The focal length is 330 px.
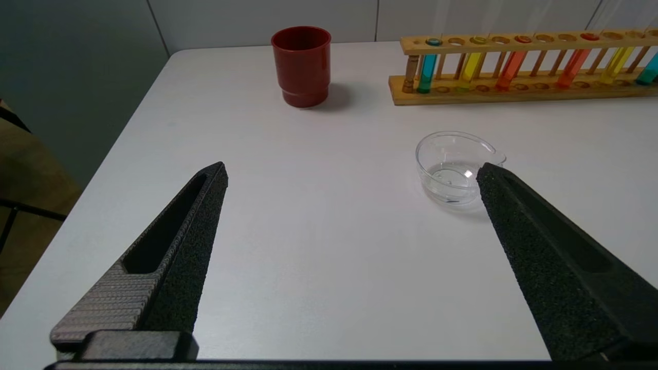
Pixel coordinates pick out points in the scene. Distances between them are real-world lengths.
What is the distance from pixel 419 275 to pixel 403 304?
3.2cm

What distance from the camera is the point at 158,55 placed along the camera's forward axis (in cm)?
66.1

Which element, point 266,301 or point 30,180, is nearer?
point 266,301

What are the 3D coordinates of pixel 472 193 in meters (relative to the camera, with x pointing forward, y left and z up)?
(0.351, -0.155, -0.012)

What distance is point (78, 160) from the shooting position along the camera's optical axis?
2.959ft

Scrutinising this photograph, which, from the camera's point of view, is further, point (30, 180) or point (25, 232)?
point (30, 180)

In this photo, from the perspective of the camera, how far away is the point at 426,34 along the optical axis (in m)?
0.634

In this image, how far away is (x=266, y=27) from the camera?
0.620 m

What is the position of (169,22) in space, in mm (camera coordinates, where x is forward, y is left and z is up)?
(610, 290, 296)

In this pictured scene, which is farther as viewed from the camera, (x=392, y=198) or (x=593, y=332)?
(x=392, y=198)

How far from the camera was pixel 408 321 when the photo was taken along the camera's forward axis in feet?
0.908

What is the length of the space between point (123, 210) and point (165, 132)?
0.437ft

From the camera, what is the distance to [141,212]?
36.4cm

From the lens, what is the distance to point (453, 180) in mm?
383

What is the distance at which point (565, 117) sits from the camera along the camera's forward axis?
1.501 feet

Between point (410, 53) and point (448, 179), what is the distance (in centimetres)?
17.2

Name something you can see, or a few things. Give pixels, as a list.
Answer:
- beaker [437, 153]

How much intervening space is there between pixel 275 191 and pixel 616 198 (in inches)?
14.68
